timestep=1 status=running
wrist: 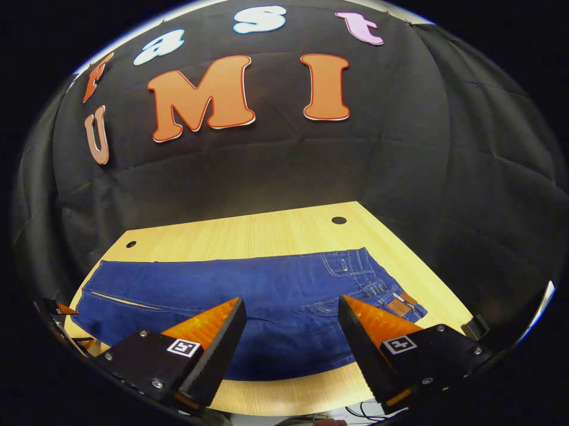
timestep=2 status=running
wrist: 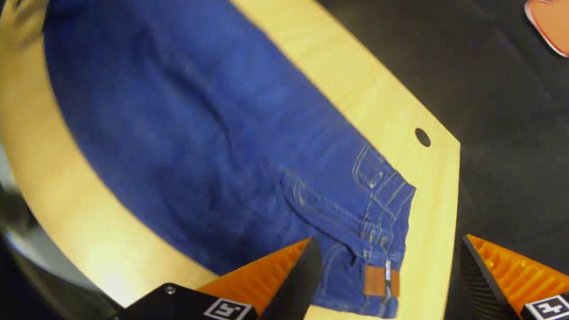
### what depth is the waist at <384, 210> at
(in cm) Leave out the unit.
38.7

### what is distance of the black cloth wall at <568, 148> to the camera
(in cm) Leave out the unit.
38.8

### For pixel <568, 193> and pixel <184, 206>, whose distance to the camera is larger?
pixel <568, 193>

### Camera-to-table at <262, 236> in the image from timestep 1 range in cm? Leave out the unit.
58.3

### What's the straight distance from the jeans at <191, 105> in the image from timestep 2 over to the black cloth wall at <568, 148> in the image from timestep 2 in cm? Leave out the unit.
74.8

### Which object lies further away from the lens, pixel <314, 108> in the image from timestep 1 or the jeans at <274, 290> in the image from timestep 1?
pixel <314, 108> in the image from timestep 1

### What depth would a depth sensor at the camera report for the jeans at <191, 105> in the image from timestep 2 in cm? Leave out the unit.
32.3

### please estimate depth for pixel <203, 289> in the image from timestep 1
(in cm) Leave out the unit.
37.7

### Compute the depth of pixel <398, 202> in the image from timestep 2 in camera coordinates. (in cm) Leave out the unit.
41.0

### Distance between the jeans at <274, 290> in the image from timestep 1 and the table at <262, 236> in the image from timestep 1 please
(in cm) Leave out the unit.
24.0

